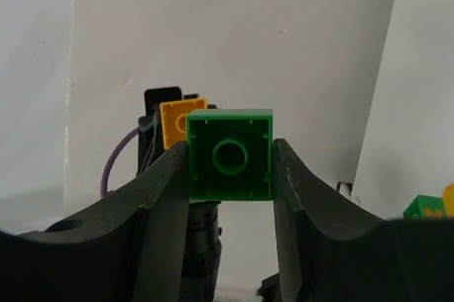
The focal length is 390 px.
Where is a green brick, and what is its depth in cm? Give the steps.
Location: (230, 142)
Edges: (229, 110), (229, 199)
Span in the image = 199 - 110 = 89 px
True span ≈ 3.2 cm
Depth = focal length * true span / span in the image = 390 * 3.2 / 89 = 14.0 cm
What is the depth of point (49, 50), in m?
0.76
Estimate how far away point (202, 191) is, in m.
0.14
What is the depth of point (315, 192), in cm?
9.0
